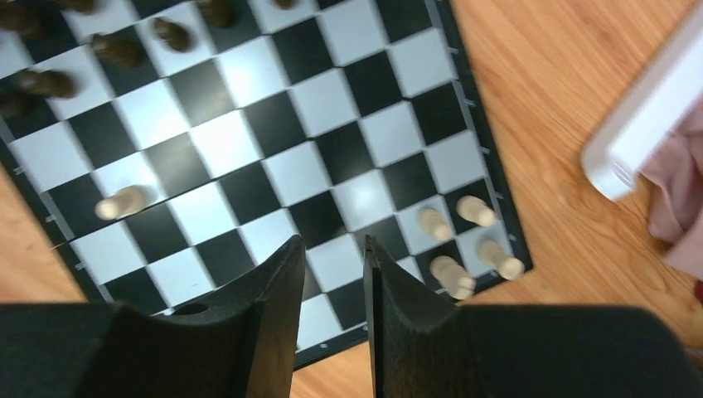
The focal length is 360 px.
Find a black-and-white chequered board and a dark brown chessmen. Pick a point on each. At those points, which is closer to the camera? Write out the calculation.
Black-and-white chequered board: pixel (301, 128), depth: about 21.3 cm
Dark brown chessmen: pixel (115, 50), depth: about 17.9 cm
Compare the depths: 17.9 < 21.3
Answer: dark brown chessmen
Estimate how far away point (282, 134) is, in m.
0.213
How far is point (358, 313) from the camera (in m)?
0.241
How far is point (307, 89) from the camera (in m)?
0.209
